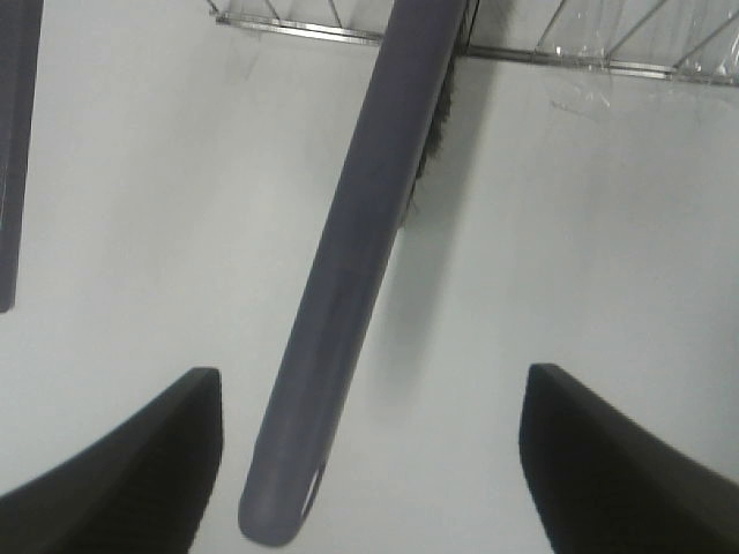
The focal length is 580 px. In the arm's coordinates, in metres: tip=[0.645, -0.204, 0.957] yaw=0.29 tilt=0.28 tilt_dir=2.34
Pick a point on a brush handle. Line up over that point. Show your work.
Brush handle: at (378, 173)
Where the gripper would land: (410, 265)
Gap right in the picture ≈ -0.008 m
Gap up in the picture ≈ 0.051 m
Picture right, in the arm's axes = (cos(yaw), sin(yaw)) = (cos(0.29), sin(0.29)) = (0.958, 0.286)
Picture up, in the arm's axes = (-sin(yaw), cos(yaw)) = (-0.286, 0.958)
Move = gap right × picture right + gap up × picture up = -0.008 × (0.958, 0.286) + 0.051 × (-0.286, 0.958) = (-0.022, 0.047) m
Target = tip + move = (0.645, -0.204) + (-0.022, 0.047) = (0.623, -0.157) m
Distance to move = √((-0.022)² + 0.047²) = 0.052 m
Lined up before the move (within 0.02 m)? 0.052 ≥ 0.02, so no
